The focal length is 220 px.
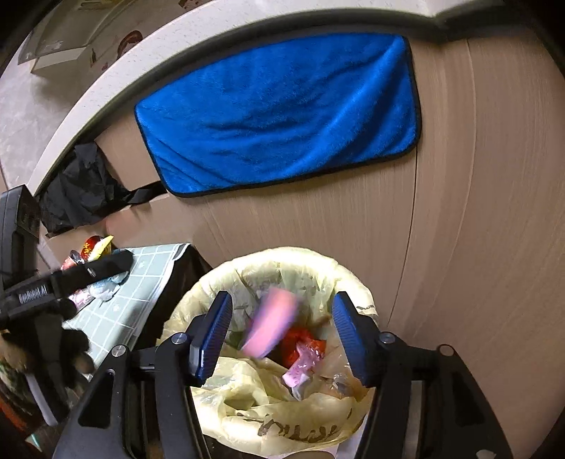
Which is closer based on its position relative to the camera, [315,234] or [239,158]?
[239,158]

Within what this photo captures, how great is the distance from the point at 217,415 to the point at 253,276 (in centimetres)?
18.1

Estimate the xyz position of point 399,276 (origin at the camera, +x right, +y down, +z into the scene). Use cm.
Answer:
(21.2, 6.7, 34.6)

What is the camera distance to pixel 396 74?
0.159 metres

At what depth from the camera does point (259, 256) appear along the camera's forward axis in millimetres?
284

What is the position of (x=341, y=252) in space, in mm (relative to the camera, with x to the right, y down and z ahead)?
(93, 20, 330)

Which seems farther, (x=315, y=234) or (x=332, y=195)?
(x=315, y=234)

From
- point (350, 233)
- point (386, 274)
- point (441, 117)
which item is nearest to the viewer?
point (441, 117)

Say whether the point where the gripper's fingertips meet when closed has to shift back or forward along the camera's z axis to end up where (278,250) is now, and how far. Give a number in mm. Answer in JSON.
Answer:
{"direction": "forward", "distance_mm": 153}

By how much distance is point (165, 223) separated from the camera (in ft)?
1.143

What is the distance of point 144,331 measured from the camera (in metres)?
0.229

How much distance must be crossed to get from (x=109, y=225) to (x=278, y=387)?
18.75 inches

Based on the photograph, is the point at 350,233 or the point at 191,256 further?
the point at 191,256

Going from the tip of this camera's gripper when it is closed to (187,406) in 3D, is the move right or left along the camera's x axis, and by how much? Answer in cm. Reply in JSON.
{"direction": "left", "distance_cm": 2.8}

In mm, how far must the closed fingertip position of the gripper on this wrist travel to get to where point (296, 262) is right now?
138

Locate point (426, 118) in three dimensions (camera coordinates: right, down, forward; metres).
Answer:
(0.173, -0.145, 0.186)

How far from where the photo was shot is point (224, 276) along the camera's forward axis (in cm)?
27.4

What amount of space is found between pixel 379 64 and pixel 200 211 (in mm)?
316

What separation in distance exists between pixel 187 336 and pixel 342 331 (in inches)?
2.77

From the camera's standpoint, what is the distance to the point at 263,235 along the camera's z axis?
332 mm

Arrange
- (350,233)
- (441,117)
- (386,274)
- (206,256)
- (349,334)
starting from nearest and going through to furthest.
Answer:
(349,334) → (441,117) → (350,233) → (386,274) → (206,256)

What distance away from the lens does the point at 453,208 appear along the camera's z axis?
0.220 metres

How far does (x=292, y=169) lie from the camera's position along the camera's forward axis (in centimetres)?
25.2

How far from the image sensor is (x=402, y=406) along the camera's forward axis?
0.040 meters

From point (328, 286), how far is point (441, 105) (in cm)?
26.5

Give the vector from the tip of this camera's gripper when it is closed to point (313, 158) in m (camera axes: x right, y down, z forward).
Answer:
(0.036, -0.130, 0.109)

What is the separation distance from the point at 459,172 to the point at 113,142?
512 mm
